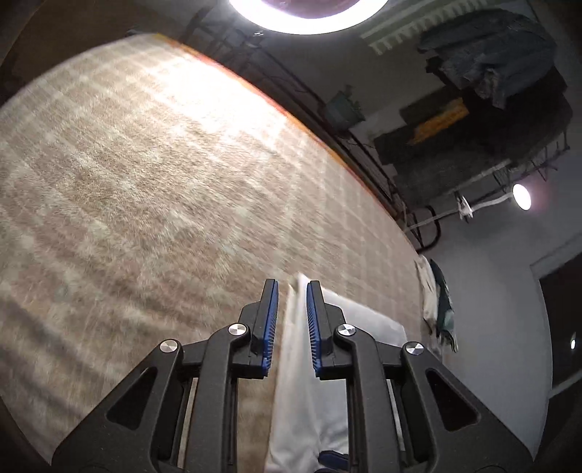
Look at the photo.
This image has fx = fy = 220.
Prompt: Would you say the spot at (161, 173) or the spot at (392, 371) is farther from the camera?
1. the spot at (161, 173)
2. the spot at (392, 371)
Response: 1. the spot at (161, 173)

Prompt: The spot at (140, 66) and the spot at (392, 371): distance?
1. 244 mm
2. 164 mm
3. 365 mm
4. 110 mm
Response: 3. 365 mm

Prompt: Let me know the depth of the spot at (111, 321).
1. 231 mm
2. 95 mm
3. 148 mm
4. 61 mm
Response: 2. 95 mm

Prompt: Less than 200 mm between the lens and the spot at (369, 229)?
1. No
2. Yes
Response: 1. No

